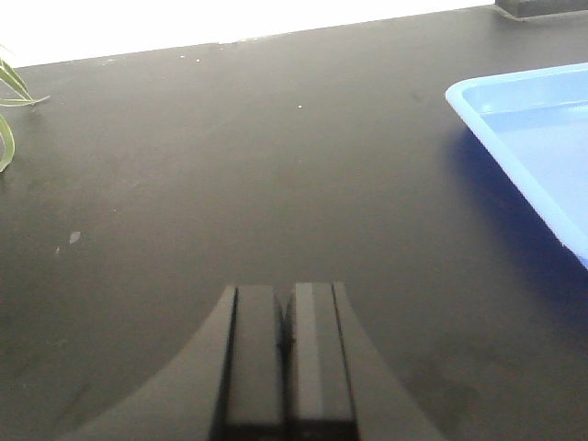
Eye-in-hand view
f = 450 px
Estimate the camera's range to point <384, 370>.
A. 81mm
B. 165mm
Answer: A.
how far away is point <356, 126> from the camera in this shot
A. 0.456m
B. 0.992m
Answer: A.
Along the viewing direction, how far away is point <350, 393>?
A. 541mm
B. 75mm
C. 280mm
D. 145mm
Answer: B.
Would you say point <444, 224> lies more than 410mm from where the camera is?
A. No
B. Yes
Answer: A.
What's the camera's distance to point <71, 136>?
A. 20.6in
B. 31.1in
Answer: A.
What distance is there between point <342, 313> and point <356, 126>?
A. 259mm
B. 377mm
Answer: B.
